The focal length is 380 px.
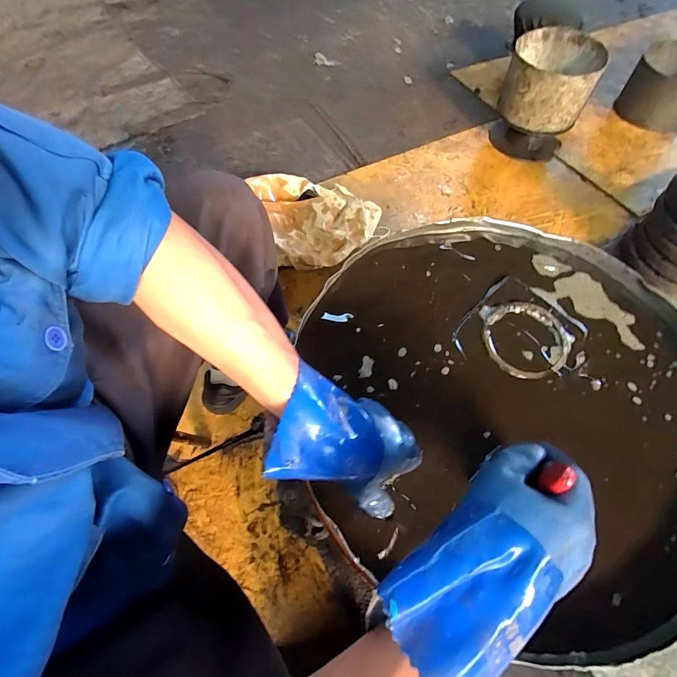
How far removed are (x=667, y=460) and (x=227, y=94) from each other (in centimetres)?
173.2

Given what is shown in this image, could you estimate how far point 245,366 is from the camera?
33.2cm

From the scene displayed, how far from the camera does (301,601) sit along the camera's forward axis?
0.71 metres

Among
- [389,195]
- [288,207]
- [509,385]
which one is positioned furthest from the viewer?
[389,195]

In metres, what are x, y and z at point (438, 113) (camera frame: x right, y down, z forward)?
(0.398, -0.899, 1.498)

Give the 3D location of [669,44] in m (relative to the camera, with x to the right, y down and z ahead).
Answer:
(1.303, -1.158, 1.475)

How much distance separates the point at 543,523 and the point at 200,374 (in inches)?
32.32

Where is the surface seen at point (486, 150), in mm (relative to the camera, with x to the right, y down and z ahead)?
(547, -695, 1384)

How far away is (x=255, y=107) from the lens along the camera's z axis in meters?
1.45

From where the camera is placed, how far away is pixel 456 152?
1382 mm

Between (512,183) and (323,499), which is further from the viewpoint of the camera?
(512,183)

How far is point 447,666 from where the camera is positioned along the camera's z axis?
0.20 m

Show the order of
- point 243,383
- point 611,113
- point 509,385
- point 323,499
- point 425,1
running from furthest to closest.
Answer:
point 425,1 > point 611,113 > point 509,385 > point 323,499 > point 243,383

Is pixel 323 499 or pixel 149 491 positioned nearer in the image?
pixel 149 491

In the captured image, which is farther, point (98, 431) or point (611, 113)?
point (611, 113)

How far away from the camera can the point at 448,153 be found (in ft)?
4.53

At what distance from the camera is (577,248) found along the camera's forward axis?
61.6cm

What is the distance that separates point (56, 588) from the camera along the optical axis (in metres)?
0.24

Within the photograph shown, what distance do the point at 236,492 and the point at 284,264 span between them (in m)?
0.59

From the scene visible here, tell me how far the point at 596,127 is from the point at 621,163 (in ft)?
0.72

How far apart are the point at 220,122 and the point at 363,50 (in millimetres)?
793

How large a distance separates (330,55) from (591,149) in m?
1.13

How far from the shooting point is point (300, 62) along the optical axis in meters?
1.63
